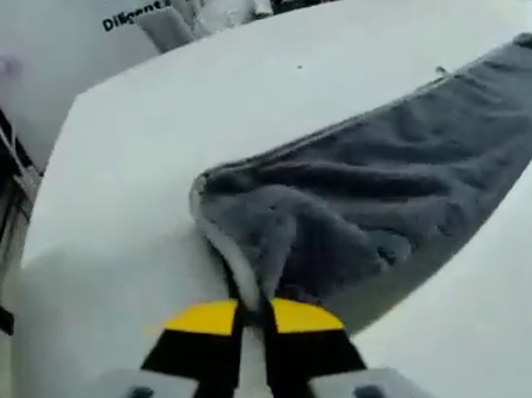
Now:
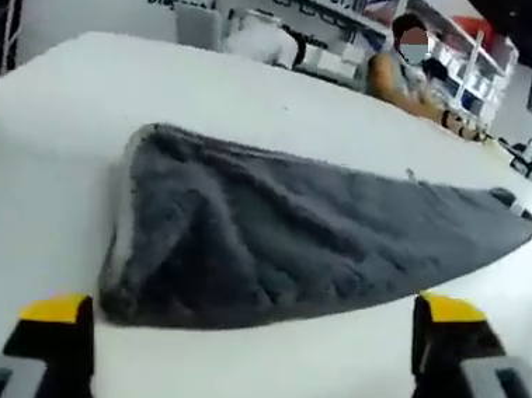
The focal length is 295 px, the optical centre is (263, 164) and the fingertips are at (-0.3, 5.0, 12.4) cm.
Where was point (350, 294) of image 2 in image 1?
[452, 230]
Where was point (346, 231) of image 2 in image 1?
[422, 174]
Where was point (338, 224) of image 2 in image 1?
[412, 171]
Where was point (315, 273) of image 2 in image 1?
[418, 221]
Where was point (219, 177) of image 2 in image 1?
[288, 183]
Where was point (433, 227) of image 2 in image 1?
[489, 124]
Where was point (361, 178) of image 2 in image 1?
[405, 107]
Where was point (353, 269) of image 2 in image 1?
[448, 204]
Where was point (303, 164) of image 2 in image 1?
[349, 127]
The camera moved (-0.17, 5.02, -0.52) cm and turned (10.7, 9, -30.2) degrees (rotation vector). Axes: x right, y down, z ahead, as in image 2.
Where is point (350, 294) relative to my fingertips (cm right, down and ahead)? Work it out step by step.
In image 1: (452, 230)
Lens distortion: too large to triangulate
Depth ≈ 16.1 cm
Right of the camera ≈ 5.3 cm
Down from the camera ≈ 7.9 cm
Offset = (right, down, depth) - fingertips = (5.3, 7.9, 16.1) - (-0.3, 5.0, 12.4) = (5.6, 2.9, 3.7) cm
Between the fingers? no
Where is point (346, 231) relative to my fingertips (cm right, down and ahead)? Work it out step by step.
In image 1: (422, 174)
Lens distortion: too large to triangulate
Depth ≈ 19.8 cm
Right of the camera ≈ 5.8 cm
Down from the camera ≈ 4.8 cm
Offset = (right, down, depth) - fingertips = (5.8, 4.8, 19.8) - (-0.3, 5.0, 12.4) = (6.1, -0.2, 7.4) cm
Between the fingers? no
